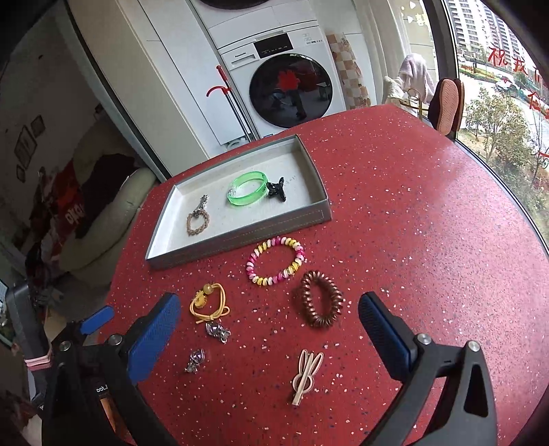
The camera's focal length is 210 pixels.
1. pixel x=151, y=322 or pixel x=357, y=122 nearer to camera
pixel x=151, y=322
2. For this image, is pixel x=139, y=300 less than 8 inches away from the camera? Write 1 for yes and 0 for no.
0
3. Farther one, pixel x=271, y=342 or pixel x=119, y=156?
pixel x=119, y=156
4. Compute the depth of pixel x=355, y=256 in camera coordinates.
8.6 inches
